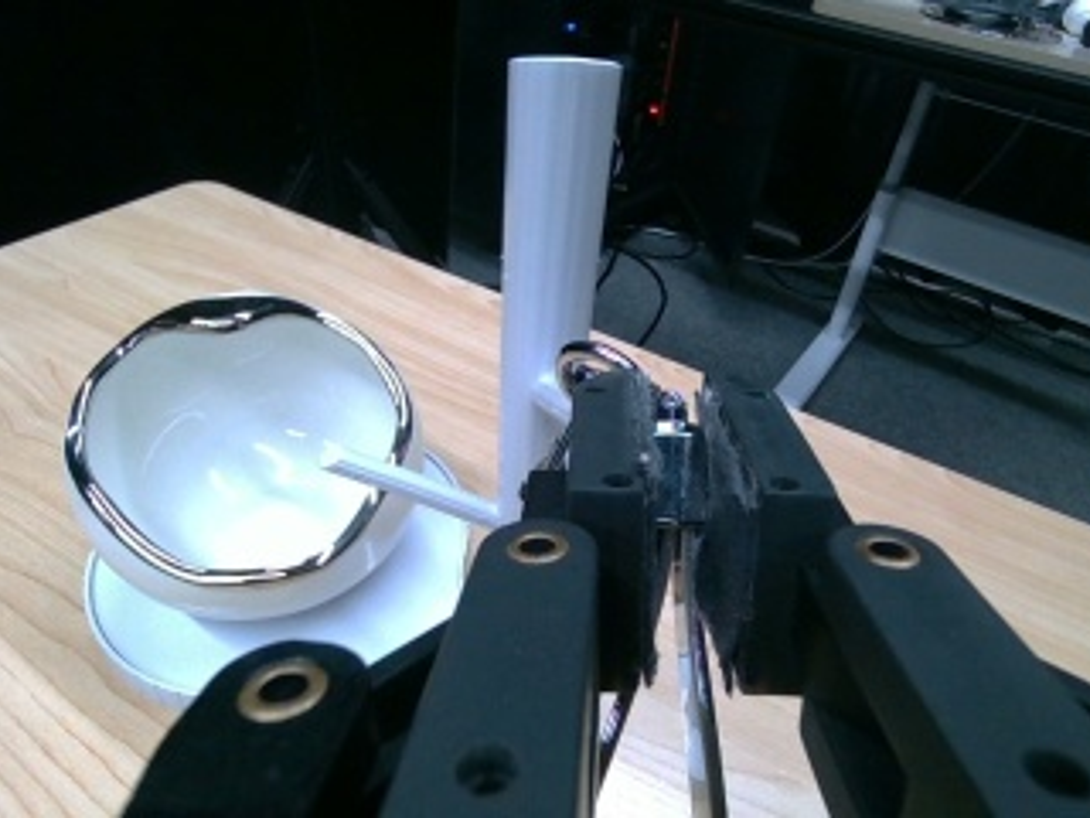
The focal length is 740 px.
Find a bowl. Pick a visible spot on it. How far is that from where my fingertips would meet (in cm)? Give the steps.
Where the fingertips would meet: at (667, 451), depth ≈ 11.2 cm
Bowl: at (246, 383), depth ≈ 33.1 cm
Forward = object depth − fingertip depth = 33.1 − 11.2 = 21.9 cm
Right of the fingertips ≈ -17.1 cm
Down from the fingertips ≈ -1.8 cm
Straight-line distance = √(forward² + right² + down²) = √(21.9² + (-17.1)² + (-1.8)²) = 27.8 cm
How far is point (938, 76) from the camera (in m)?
0.93
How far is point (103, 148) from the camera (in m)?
1.07
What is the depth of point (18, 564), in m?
0.34
